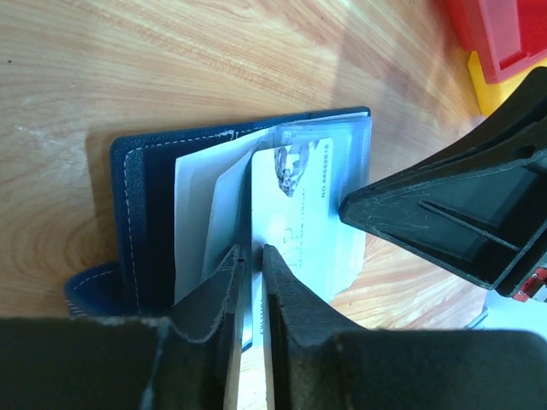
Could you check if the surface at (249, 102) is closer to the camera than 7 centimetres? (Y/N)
N
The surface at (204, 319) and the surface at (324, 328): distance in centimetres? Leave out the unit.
2.4
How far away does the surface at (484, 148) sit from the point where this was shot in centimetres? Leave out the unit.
17.7
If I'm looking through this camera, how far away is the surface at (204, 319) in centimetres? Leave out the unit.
7.5
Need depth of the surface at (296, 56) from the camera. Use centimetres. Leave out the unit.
16.2
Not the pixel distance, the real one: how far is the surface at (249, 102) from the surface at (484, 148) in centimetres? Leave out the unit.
11.3
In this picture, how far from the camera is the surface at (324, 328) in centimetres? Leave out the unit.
7.2
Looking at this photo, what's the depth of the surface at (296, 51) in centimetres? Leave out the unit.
16.1
